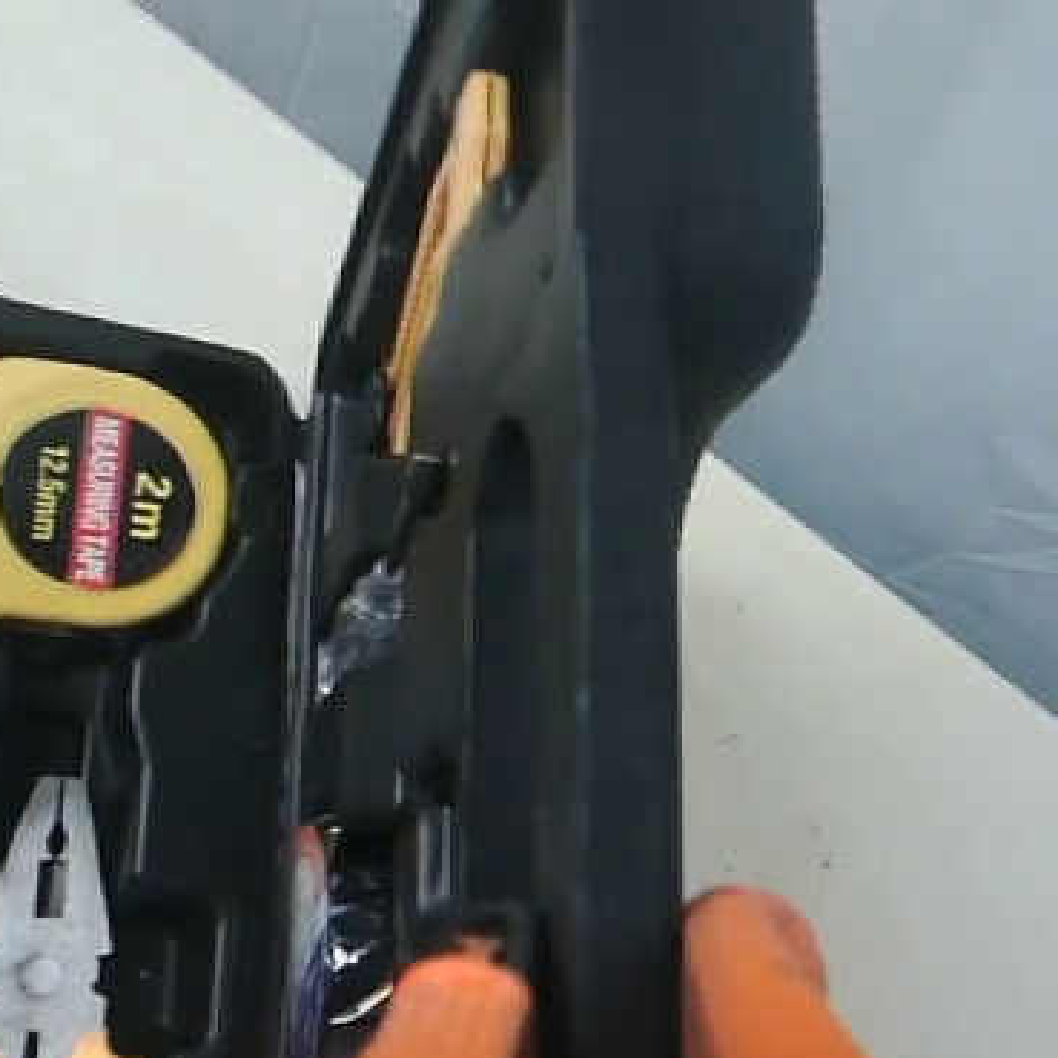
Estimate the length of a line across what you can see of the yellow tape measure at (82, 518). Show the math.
Real size ≈ 5.7 cm
Endpoints: (65, 626), (106, 371)
Size in pixels = √((106 − 65)² + (626 − 371)²) = 258 px
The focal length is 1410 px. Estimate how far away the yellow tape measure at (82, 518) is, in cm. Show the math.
Distance = focal length × real size / size in pixels = 1410 × 5.7 / 258 = 31.2 cm
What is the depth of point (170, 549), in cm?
30.8
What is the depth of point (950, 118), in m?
0.39
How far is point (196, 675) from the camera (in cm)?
30.7
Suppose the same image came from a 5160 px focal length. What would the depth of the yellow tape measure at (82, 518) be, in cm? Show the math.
Distance = focal length × real size / size in pixels = 5160 × 5.7 / 258 = 114.0 cm
